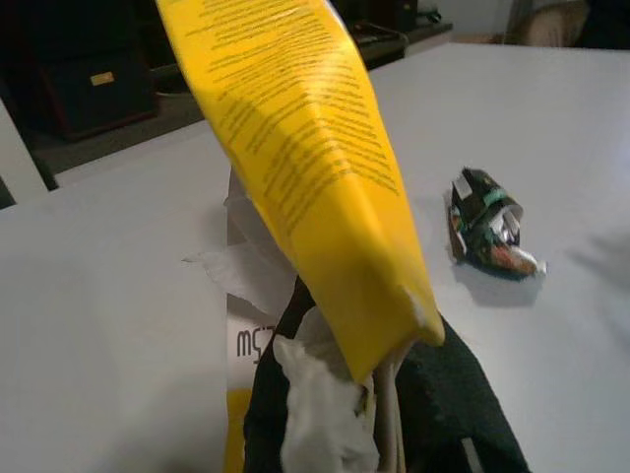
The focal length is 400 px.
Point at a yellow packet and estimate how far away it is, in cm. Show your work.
Pixel: (274, 69)
Endpoints: (250, 195), (384, 128)
Size in pixels = sqrt((384 - 250)^2 + (195 - 128)^2) = 150 px
Physical size: about 2.9 cm
Depth = focal length * physical size / size in pixels = 400 * 2.9 / 150 = 7.7 cm
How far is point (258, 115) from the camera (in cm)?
7.8
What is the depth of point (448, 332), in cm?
6.9
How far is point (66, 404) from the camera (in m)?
0.206
